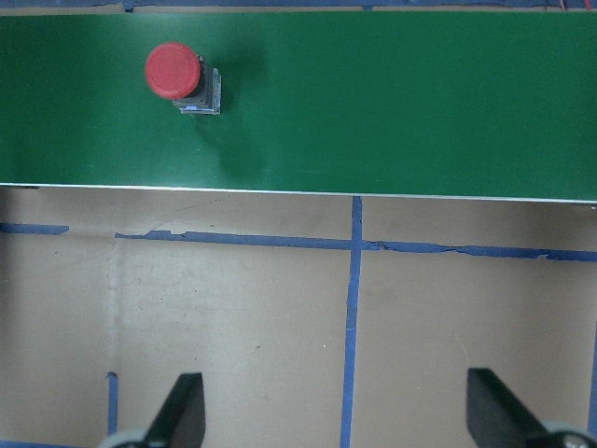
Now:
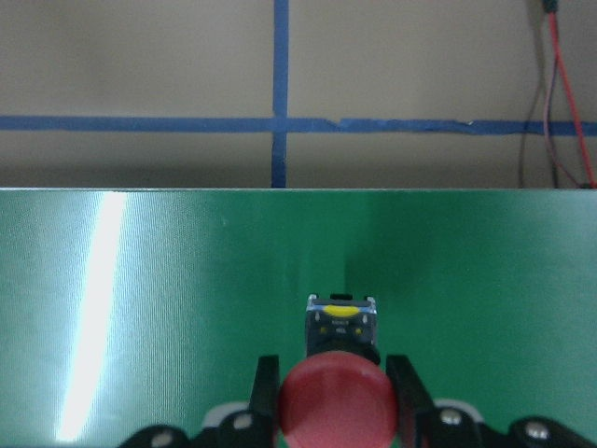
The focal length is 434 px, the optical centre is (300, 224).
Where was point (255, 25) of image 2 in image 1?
out of view
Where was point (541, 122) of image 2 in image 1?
out of view
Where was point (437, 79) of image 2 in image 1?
out of view
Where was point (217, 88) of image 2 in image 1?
out of view
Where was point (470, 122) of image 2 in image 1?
out of view
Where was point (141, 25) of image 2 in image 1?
out of view
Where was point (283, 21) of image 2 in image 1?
out of view
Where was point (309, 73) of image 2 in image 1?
out of view
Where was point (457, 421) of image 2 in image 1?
on the gripper
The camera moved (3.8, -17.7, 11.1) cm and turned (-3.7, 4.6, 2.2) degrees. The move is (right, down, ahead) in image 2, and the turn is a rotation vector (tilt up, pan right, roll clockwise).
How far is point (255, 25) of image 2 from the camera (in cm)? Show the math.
Same point in image 1: out of view, so can't triangulate
Depth ≈ 29.2 cm
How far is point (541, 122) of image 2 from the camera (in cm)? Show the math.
Same point in image 1: out of view, so can't triangulate
Depth ≈ 29.8 cm
